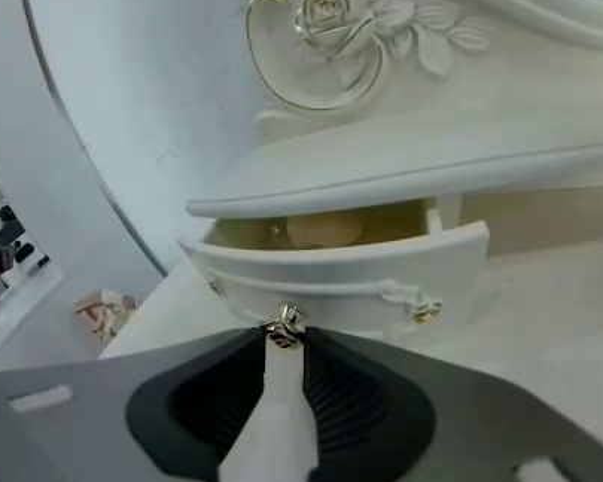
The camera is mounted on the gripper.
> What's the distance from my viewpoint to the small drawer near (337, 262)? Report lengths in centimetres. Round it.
The small drawer near (337, 262) is at a depth of 11 cm.
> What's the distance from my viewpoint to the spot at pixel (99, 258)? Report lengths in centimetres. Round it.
The spot at pixel (99, 258) is at a depth of 55 cm.
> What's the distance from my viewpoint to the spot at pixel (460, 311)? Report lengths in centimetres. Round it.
The spot at pixel (460, 311) is at a depth of 12 cm.
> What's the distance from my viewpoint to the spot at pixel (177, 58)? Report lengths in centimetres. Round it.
The spot at pixel (177, 58) is at a depth of 25 cm.
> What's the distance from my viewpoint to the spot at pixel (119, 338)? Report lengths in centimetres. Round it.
The spot at pixel (119, 338) is at a depth of 20 cm.
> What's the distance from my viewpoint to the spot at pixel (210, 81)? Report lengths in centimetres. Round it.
The spot at pixel (210, 81) is at a depth of 26 cm.
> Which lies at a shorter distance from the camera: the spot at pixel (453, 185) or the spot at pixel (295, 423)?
Comparing the spot at pixel (453, 185) and the spot at pixel (295, 423), the smaller distance from the camera belongs to the spot at pixel (453, 185).
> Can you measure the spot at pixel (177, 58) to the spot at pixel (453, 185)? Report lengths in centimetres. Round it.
The segment joining the spot at pixel (177, 58) and the spot at pixel (453, 185) has a length of 39 cm.
